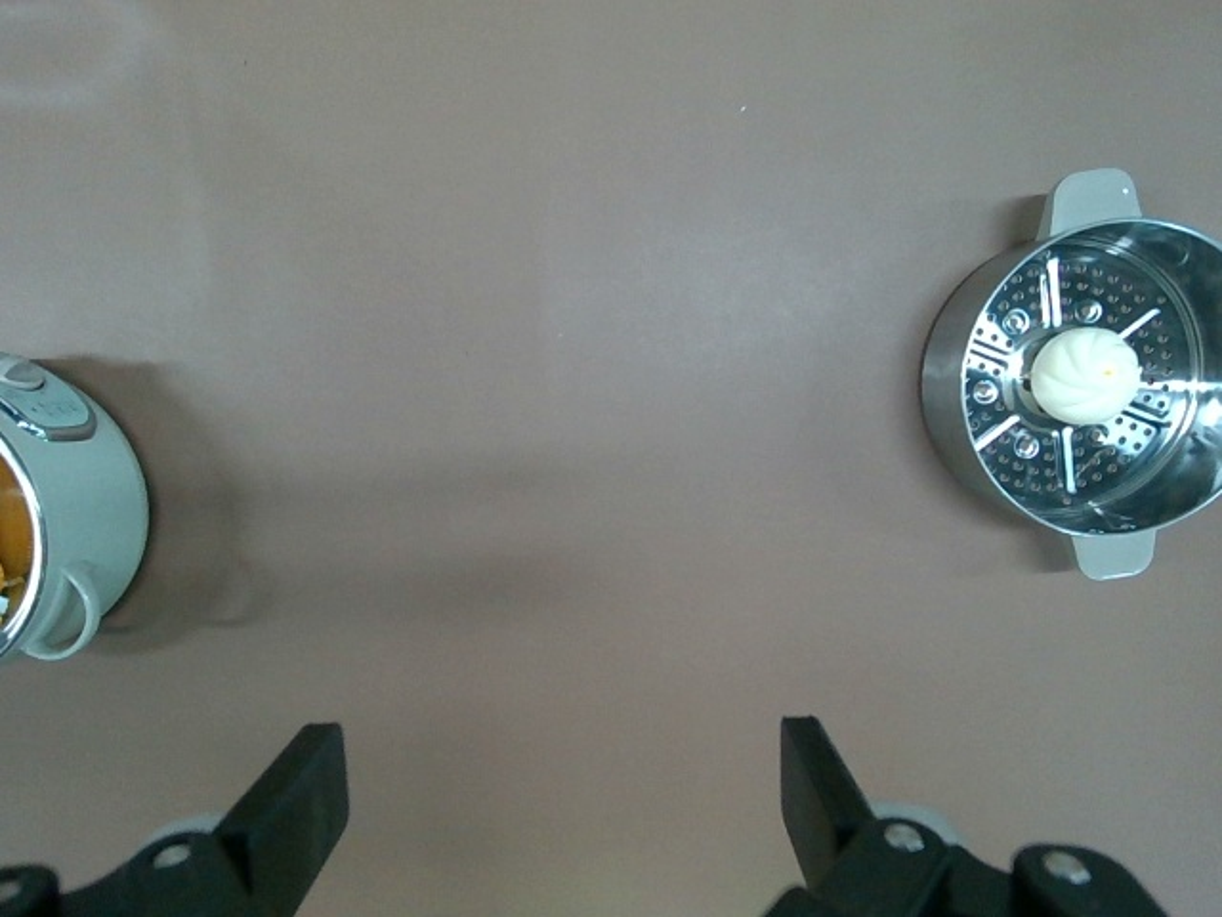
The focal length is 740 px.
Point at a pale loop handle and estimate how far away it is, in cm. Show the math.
Location: (79, 581)
Edges: (50, 659), (90, 576)
Apparent size = √((90 − 50)² + (659 − 576)²) = 92 px
Physical size ≈ 7.1 cm
Distance = focal length × physical size ÷ apparent size = 740 × 7.1 ÷ 92 = 57.1 cm
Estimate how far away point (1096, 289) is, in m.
0.61
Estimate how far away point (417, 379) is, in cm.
63.2
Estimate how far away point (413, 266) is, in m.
0.62
